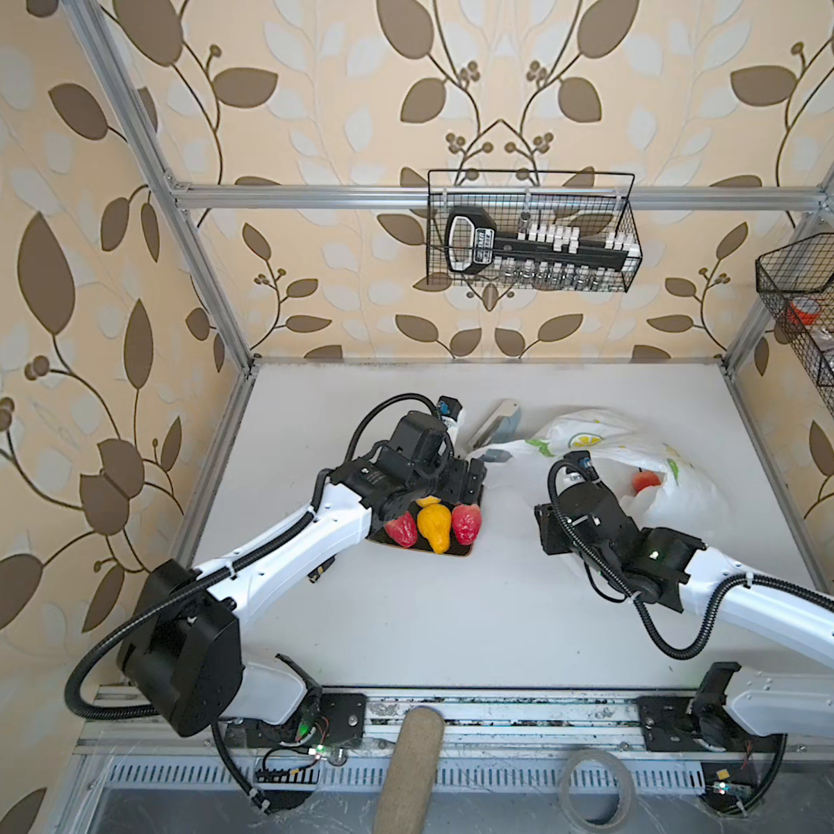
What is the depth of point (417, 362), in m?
1.244
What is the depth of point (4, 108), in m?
0.627
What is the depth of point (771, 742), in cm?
72.9
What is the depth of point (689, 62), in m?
0.784
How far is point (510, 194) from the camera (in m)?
0.921
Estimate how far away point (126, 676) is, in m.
0.449
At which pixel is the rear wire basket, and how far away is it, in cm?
(475, 239), 85.0 cm
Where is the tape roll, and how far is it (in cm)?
(626, 783), 71.8 cm
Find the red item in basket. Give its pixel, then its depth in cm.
(803, 311), 89.4 cm
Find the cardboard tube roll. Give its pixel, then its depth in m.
(409, 780), 0.679 m
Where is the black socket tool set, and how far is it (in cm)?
(557, 254), 84.1 cm
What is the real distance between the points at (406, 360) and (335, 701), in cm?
74.3
